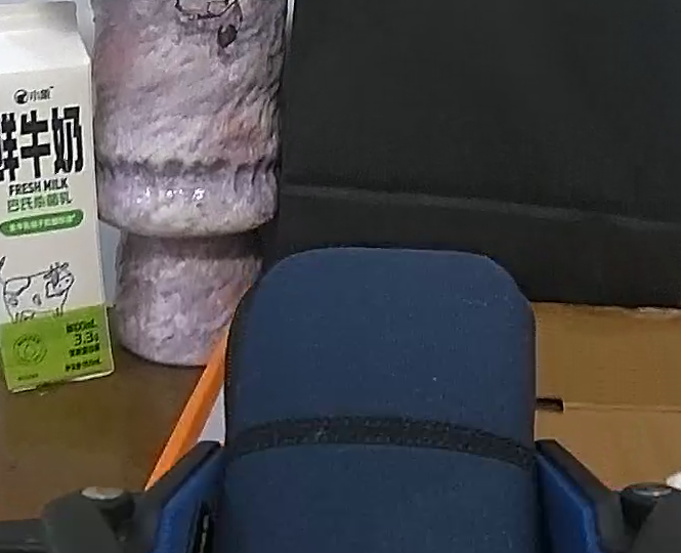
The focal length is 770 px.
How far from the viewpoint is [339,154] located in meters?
0.446

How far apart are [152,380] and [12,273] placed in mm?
114

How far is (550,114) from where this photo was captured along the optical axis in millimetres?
424

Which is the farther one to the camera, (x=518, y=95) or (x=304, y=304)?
(x=518, y=95)

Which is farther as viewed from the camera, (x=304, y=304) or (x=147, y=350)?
(x=147, y=350)

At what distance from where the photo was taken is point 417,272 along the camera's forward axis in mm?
170

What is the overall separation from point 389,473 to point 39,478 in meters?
0.305

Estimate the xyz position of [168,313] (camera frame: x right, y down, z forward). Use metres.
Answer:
(-0.112, 0.024, 0.487)

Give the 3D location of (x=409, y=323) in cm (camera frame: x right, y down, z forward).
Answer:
(1.4, 1.0, 15.6)

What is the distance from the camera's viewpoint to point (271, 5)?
43.3 cm

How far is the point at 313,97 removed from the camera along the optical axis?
17.20 inches

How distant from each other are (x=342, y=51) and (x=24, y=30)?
0.625 ft

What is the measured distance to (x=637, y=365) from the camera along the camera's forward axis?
452 millimetres

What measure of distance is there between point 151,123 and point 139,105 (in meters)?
0.013

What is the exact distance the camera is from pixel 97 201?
1.504ft

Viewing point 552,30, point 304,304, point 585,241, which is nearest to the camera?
point 304,304

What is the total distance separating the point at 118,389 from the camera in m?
0.464
